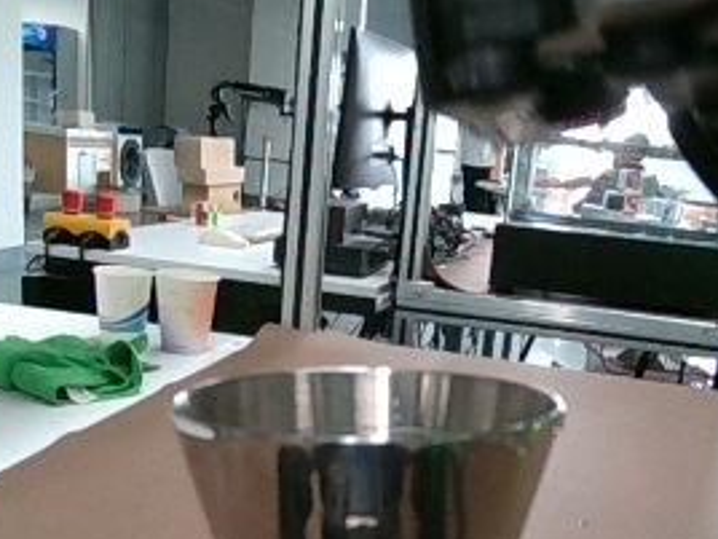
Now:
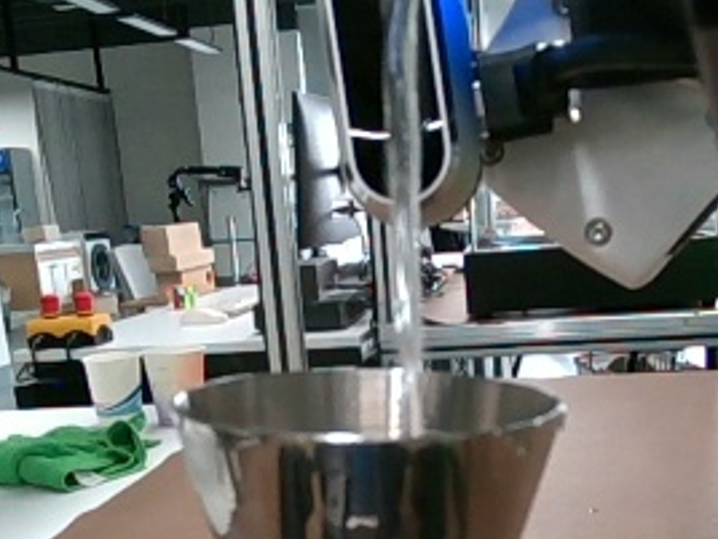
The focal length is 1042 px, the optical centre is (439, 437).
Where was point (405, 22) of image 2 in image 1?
moved
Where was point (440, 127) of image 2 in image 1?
moved
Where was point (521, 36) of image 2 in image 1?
moved
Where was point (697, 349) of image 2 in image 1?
[709, 360]
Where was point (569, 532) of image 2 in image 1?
out of view
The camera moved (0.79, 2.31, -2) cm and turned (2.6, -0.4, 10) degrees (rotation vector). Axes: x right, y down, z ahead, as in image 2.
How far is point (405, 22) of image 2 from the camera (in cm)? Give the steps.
In image 1: it moved, so can't triangulate
Estimated depth ≈ 17.0 cm
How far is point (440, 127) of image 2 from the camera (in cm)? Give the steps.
In image 1: it moved, so can't triangulate
Estimated depth ≈ 20.7 cm
